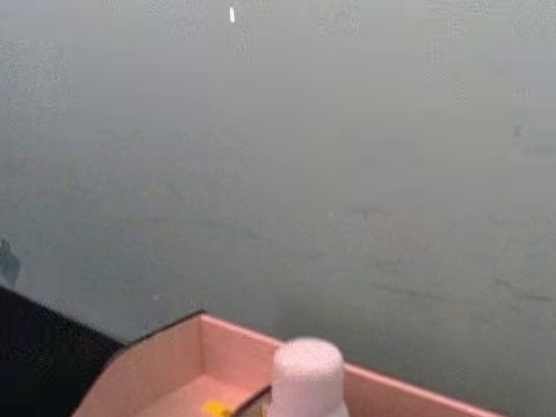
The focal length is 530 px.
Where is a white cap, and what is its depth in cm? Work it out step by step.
Position in the image: (306, 364)
Edge pixels: (307, 337), (307, 414)
Apparent span = 414 − 337 = 77 px
Actual span ≈ 3.8 cm
Distance from the camera = focal length × actual span / apparent span = 530 × 3.8 / 77 = 26.2 cm
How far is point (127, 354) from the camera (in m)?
0.371
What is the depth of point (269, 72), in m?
0.419
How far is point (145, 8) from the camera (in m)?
0.473
